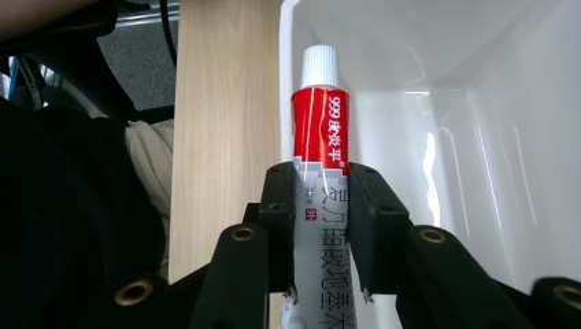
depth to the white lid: 0.092 meters.
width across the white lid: 0.011 meters.
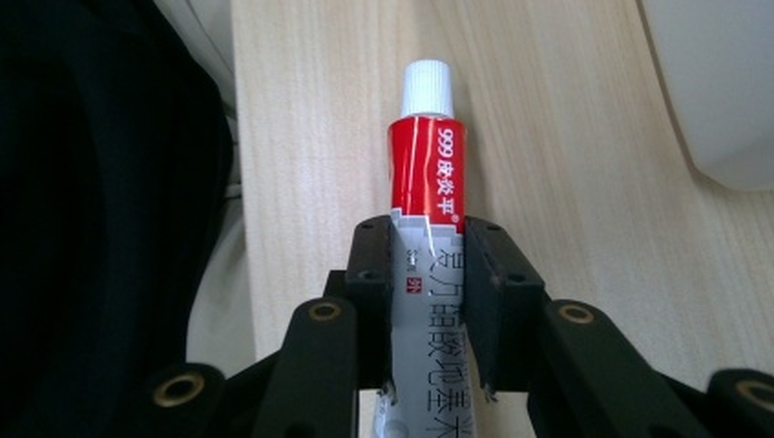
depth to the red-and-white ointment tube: 0.080 meters.
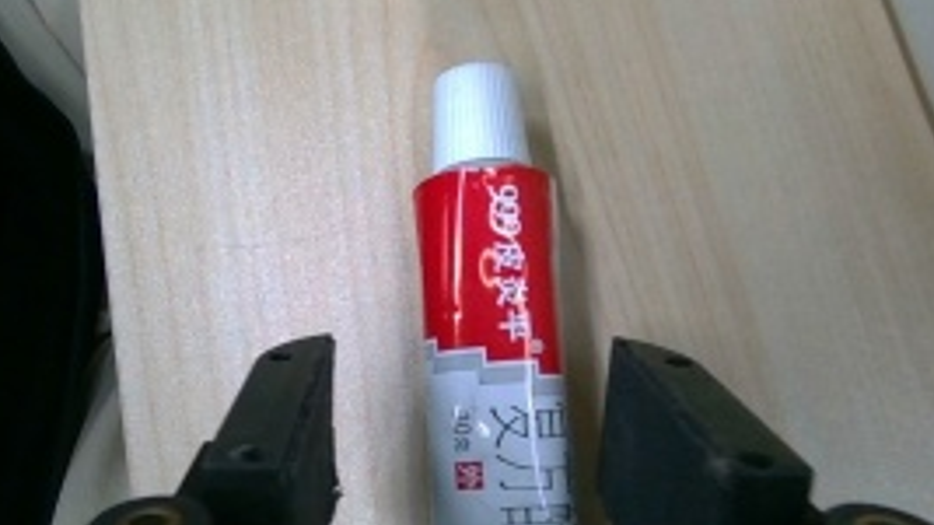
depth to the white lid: 0.114 meters.
